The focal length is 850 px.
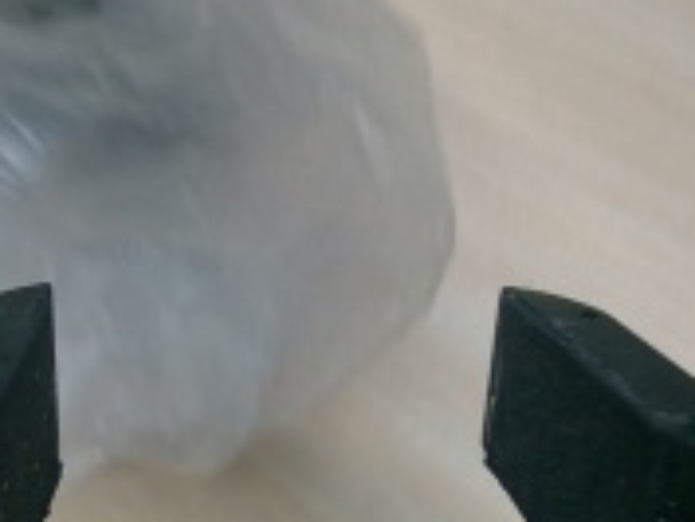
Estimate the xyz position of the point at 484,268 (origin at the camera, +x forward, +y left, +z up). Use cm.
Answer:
(24.3, -3.6, -0.2)

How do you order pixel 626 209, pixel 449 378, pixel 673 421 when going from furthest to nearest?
pixel 626 209 > pixel 449 378 > pixel 673 421

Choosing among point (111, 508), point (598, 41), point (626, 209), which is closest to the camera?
point (111, 508)

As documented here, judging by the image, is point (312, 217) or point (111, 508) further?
point (312, 217)

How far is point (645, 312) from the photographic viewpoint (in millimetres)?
241

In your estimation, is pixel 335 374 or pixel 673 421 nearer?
pixel 673 421

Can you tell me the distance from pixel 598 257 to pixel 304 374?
88 mm

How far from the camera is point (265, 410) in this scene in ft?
0.708

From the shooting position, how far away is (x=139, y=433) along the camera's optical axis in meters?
0.207

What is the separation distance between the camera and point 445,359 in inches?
9.08

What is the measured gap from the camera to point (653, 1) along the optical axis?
0.286m

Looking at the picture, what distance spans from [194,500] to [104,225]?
77 millimetres

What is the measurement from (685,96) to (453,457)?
0.430ft

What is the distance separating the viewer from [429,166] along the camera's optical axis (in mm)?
249

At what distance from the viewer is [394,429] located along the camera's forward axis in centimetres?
22.1

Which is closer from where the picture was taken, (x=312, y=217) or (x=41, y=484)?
(x=41, y=484)

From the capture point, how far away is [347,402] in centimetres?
22.3

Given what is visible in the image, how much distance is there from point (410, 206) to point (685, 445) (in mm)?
170

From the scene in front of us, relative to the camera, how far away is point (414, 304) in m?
0.235

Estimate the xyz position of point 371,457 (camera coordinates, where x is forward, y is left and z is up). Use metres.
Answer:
(0.217, -0.005, -0.050)

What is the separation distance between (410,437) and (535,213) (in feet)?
0.245

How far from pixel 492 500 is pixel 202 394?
76 mm

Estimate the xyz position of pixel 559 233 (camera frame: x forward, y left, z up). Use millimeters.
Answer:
(249, -57, 7)
